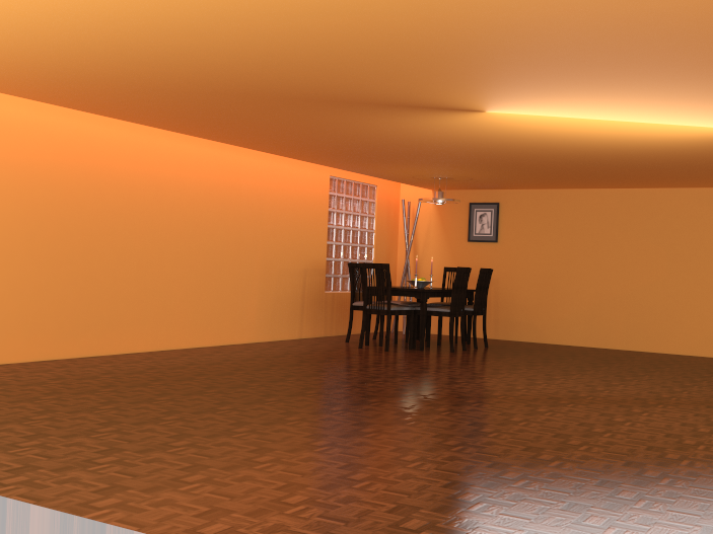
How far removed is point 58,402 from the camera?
4495mm

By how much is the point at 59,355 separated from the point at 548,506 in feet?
14.3

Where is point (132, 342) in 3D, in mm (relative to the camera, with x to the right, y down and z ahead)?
(-1767, 600, 7010)

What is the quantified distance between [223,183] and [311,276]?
5.70 ft

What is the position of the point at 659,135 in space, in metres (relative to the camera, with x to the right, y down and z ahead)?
(2.00, -0.87, 6.07)

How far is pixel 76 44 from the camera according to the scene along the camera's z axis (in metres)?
4.04

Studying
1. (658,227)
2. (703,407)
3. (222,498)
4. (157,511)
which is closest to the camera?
(157,511)

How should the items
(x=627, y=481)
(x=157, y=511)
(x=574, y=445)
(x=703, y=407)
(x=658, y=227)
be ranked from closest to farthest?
(x=157, y=511)
(x=627, y=481)
(x=574, y=445)
(x=703, y=407)
(x=658, y=227)

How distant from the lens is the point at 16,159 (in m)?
5.97

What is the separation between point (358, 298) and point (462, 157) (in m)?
2.12

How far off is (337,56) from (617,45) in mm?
1211

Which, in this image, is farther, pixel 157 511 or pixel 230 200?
pixel 230 200

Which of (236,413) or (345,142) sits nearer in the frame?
(236,413)

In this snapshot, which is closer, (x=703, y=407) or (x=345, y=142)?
(x=703, y=407)

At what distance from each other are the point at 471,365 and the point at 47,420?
13.3 ft

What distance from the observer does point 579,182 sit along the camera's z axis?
9314 mm

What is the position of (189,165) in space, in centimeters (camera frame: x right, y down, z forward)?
(-141, -86, 753)

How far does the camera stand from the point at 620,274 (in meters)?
9.71

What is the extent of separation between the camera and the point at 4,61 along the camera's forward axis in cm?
445

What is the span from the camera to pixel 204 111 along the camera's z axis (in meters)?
5.77

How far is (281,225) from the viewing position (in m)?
8.78

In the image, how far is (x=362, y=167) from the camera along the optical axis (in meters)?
8.67

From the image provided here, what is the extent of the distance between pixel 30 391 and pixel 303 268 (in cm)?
457
